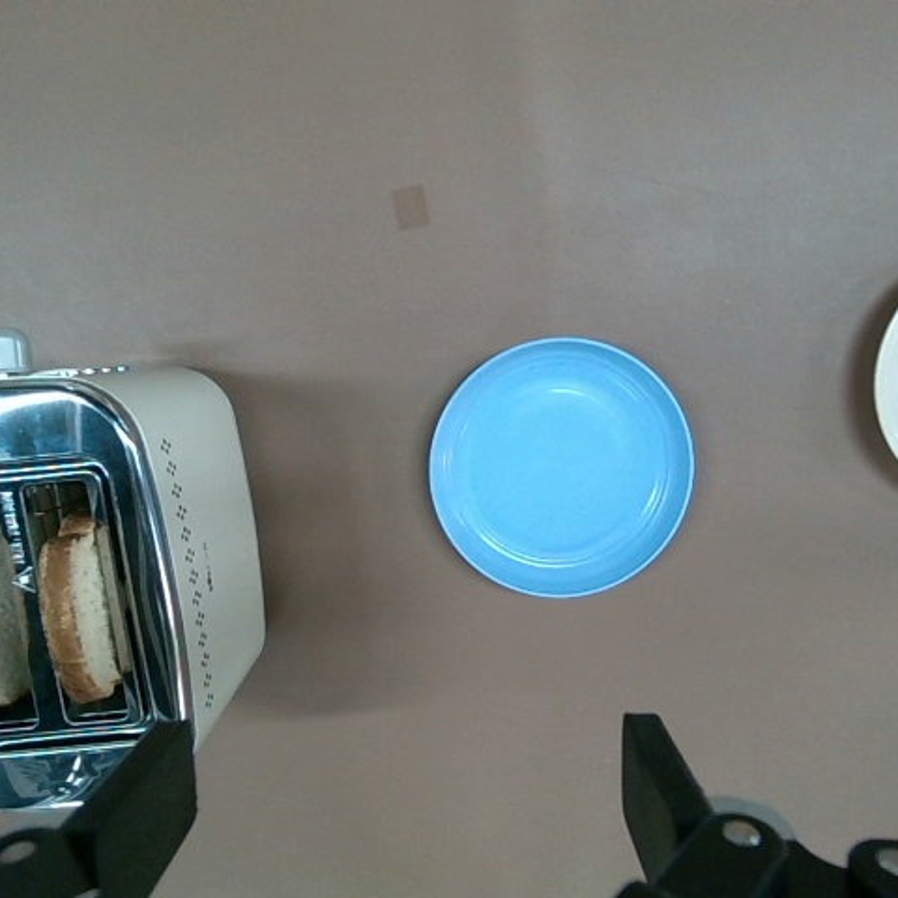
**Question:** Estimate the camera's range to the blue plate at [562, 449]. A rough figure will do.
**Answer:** 22 inches

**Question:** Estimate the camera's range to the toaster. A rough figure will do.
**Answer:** 15 inches

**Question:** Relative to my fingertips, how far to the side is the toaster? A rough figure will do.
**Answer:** 9 inches left

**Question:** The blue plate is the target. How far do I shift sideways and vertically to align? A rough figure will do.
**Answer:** 4 inches right and 1 inch up

